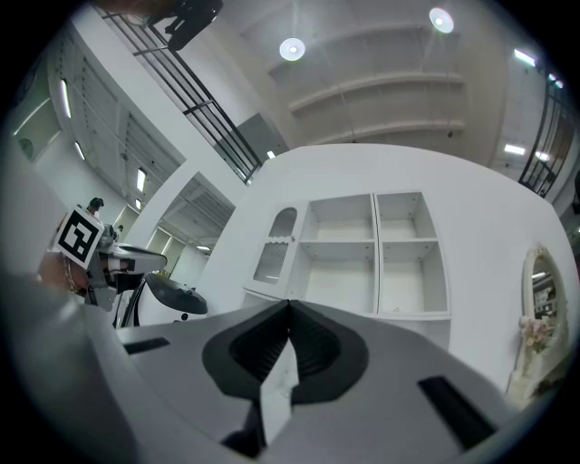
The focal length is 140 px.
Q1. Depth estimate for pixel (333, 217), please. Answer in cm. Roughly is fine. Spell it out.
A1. Ninety-eight centimetres

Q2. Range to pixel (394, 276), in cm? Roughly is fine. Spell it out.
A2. Sixty-two centimetres

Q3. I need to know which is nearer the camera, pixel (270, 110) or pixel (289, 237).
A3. Pixel (289, 237)

